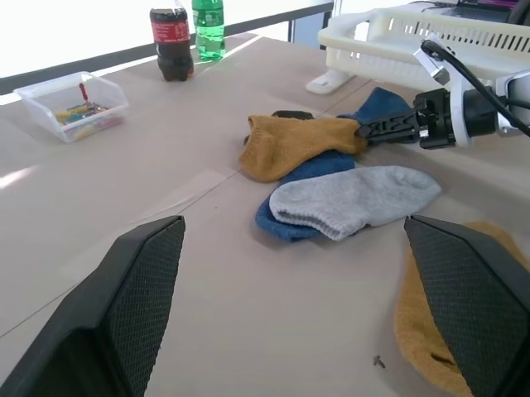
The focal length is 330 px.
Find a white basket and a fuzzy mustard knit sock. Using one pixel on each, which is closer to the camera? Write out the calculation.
White basket: pixel (492, 49), depth ≈ 53.9 cm
Fuzzy mustard knit sock: pixel (280, 144), depth ≈ 37.9 cm
Comparison: 37.9 < 53.9
Closer to the camera: fuzzy mustard knit sock
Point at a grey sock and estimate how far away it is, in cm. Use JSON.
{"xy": [339, 203], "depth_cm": 30.8}
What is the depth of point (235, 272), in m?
0.259
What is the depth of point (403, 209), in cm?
31.2
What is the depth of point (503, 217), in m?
0.315
